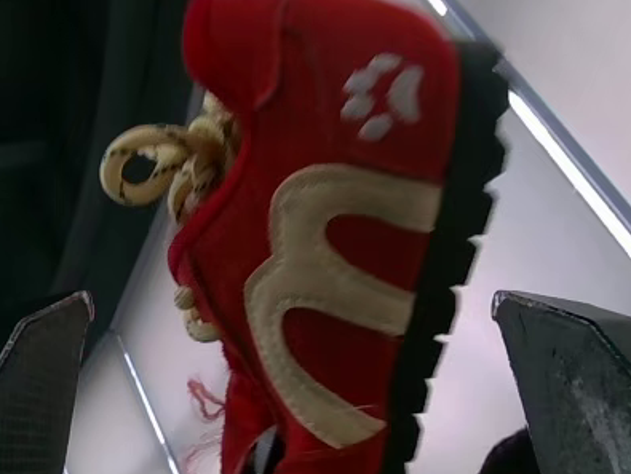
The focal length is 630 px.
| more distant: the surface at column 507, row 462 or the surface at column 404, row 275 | the surface at column 507, row 462 |
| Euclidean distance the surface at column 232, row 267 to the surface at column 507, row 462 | 98.6 centimetres |
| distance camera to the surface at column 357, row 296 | 13.0 centimetres |
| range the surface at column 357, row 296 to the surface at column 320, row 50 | 4.9 centimetres |
